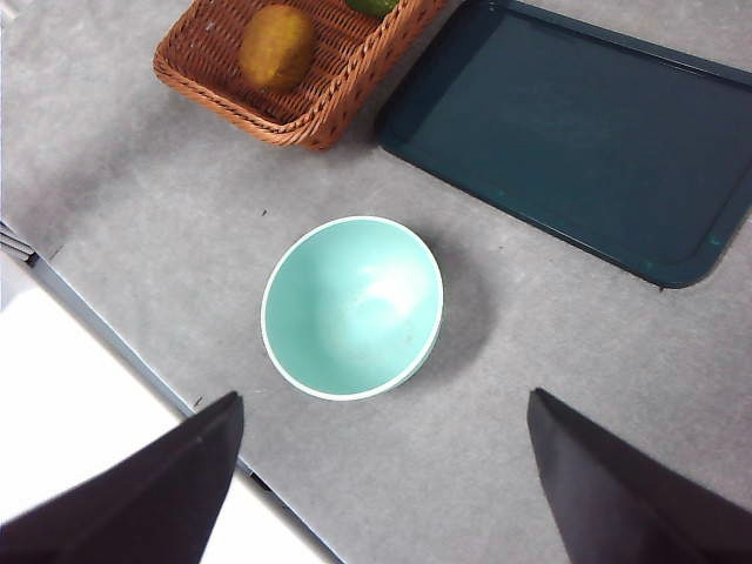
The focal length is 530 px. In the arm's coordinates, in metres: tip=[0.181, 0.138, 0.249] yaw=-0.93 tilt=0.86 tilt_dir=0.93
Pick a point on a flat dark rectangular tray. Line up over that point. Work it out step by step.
Flat dark rectangular tray: at (576, 131)
Where the gripper would land: (502, 484)
Offset right in the image ≈ 0.075 m
Offset up in the image ≈ 0.236 m
Image right, in the arm's axes = (cos(yaw), sin(yaw)) = (cos(-0.93), sin(-0.93)) = (0.598, -0.802)
Image up, in the arm's axes = (-sin(yaw), cos(yaw)) = (0.802, 0.598)
Move = offset right × image right + offset up × image up = 0.075 × (0.598, -0.802) + 0.236 × (0.802, 0.598) = (0.234, 0.081) m
Target = tip + move = (0.181, 0.138) + (0.234, 0.081) = (0.415, 0.219) m
Length of the move = √(0.234² + 0.081²) = 0.248 m
Lined up before moving (within 0.02 m)? 0.248 ≥ 0.02, so no
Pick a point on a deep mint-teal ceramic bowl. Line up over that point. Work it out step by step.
Deep mint-teal ceramic bowl: at (350, 306)
Where the gripper would land: (502, 484)
Offset right in the image ≈ -0.097 m
Offset up in the image ≈ 0.121 m
Image right, in the arm's axes = (cos(yaw), sin(yaw)) = (cos(-0.93), sin(-0.93)) = (0.598, -0.802)
Image up, in the arm's axes = (-sin(yaw), cos(yaw)) = (0.802, 0.598)
Move = offset right × image right + offset up × image up = -0.097 × (0.598, -0.802) + 0.121 × (0.802, 0.598) = (0.039, 0.150) m
Target = tip + move = (0.181, 0.138) + (0.039, 0.150) = (0.220, 0.288) m
Length of the move = √(0.039² + 0.150²) = 0.155 m
Lined up before moving (within 0.02 m)? 0.155 ≥ 0.02, so no
